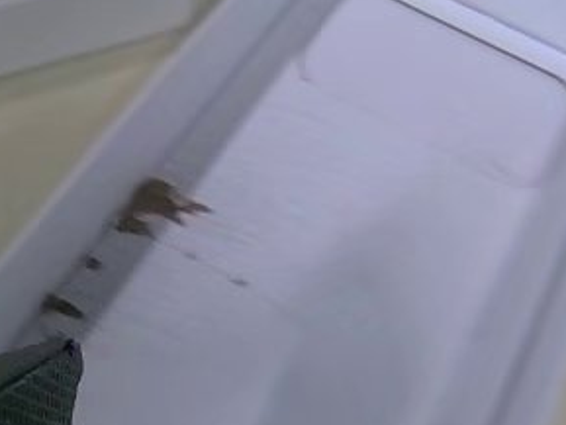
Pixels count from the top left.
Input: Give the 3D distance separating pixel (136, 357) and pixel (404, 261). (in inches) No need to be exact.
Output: 3 in
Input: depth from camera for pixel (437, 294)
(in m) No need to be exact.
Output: 0.19 m
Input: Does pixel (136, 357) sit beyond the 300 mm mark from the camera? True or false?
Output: False
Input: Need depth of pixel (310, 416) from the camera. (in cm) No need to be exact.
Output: 17 cm
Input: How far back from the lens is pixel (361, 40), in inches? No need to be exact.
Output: 9 in
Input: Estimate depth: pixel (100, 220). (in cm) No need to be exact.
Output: 18 cm
